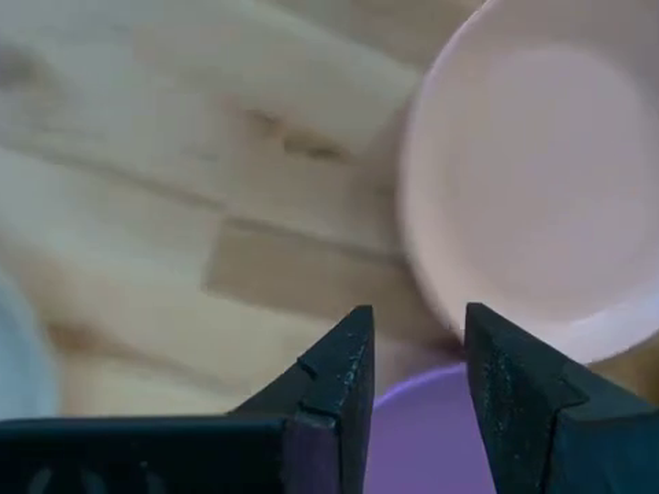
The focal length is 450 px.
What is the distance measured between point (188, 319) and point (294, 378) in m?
0.17

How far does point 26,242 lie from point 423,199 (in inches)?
7.11

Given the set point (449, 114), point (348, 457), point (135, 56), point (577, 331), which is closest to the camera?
point (348, 457)

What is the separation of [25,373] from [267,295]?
0.11 meters

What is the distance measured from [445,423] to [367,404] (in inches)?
7.65

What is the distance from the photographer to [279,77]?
8.03 inches

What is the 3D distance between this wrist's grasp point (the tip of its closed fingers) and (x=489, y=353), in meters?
0.03

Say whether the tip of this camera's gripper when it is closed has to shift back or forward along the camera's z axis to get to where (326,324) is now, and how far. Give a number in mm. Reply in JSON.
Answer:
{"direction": "forward", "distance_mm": 127}

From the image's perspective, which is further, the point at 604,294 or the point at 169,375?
the point at 604,294

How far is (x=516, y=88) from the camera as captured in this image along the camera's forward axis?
220 mm

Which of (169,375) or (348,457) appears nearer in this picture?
(348,457)

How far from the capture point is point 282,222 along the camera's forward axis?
21.9 centimetres

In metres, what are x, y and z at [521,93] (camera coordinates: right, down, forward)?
(0.099, -0.079, 0.221)

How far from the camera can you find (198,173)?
0.21m

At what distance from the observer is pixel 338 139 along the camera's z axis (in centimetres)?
21.4

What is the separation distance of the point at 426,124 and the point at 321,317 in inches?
4.39

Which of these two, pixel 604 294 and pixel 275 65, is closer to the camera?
pixel 275 65

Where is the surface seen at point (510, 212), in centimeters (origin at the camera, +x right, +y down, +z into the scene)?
(9.9, -1.9, 23.5)

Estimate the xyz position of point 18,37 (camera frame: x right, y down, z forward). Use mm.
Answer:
(-121, -82, 188)

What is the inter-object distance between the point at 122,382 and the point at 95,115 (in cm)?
12.3

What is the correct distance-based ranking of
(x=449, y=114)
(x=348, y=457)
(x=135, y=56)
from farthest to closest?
(x=449, y=114) → (x=135, y=56) → (x=348, y=457)

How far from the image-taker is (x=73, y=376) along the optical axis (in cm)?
22.1

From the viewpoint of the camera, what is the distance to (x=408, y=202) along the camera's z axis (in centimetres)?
22.5

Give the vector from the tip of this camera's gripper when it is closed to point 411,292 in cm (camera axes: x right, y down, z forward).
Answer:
(2.2, 0.6, 12.9)

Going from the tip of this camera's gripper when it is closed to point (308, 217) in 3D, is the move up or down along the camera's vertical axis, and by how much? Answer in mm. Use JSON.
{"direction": "up", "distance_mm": 33}

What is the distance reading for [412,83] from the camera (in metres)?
0.21

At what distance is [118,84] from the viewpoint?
196 millimetres
